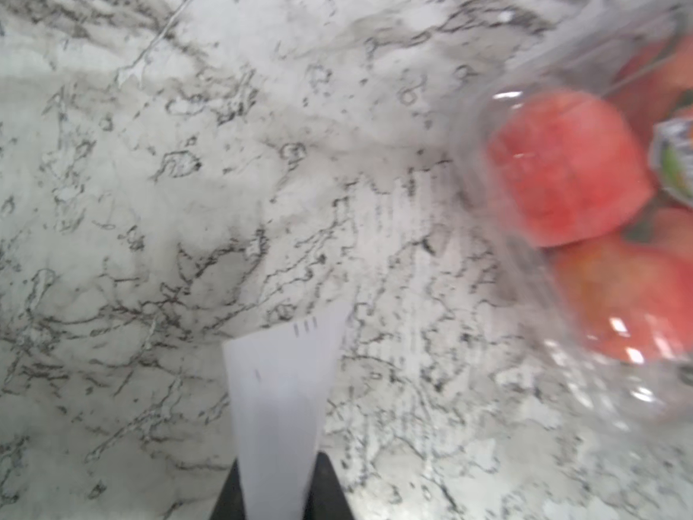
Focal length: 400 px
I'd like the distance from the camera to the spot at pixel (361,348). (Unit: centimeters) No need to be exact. 13 centimeters
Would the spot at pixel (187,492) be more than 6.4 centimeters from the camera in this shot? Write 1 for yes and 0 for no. 1
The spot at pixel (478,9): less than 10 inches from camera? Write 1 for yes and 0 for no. 1
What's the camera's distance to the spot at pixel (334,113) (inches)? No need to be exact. 5 inches
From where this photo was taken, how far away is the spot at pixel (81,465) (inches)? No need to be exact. 4 inches
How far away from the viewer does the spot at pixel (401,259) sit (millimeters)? 140 millimeters
